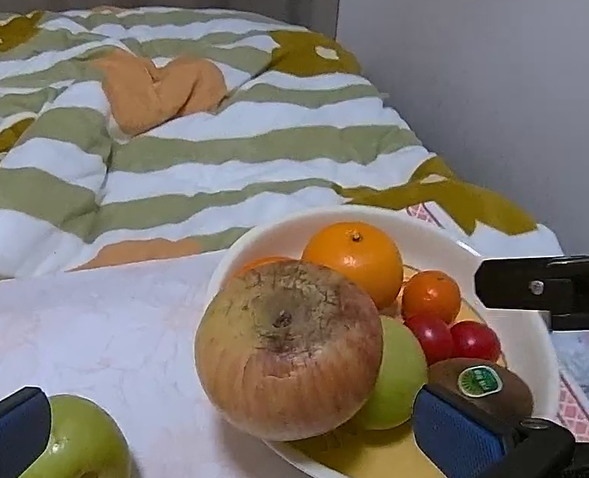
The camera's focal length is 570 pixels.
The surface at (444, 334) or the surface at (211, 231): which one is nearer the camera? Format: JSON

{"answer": "surface at (444, 334)"}

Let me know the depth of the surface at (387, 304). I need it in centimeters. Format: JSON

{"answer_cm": 31.7}

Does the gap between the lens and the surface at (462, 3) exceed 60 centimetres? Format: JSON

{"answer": true}

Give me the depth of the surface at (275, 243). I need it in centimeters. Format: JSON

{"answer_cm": 33.5}

